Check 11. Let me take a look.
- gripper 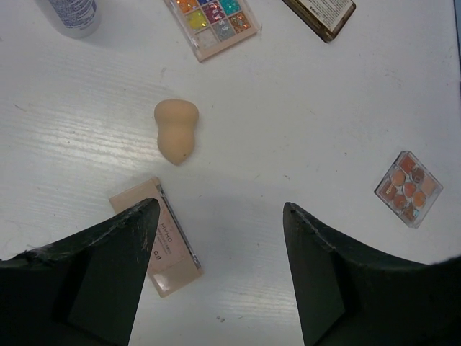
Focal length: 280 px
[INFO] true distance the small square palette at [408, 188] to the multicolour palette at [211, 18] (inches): 11.6
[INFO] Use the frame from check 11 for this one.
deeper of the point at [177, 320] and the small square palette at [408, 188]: small square palette at [408, 188]
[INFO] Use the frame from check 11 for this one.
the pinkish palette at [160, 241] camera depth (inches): 10.2
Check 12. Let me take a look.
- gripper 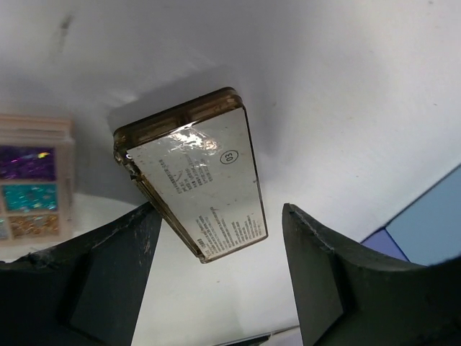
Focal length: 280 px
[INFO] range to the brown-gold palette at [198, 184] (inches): 4.8
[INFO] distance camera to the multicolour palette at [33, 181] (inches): 4.1
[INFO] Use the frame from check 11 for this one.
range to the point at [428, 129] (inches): 13.8
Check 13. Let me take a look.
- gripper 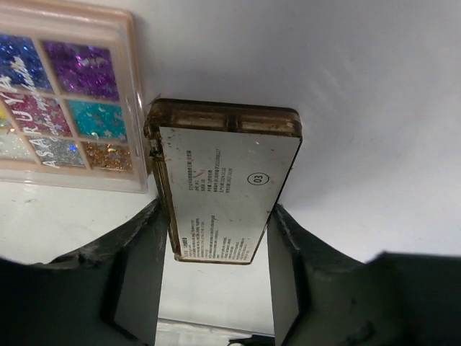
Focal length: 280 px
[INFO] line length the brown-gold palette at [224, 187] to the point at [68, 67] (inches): 2.6
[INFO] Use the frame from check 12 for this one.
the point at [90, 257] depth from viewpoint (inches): 3.1
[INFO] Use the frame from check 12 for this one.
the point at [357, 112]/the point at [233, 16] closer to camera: point at [233, 16]
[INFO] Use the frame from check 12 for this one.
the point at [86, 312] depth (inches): 3.0
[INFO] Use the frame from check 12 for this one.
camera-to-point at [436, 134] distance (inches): 7.8
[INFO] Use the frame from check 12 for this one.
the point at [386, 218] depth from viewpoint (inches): 12.1
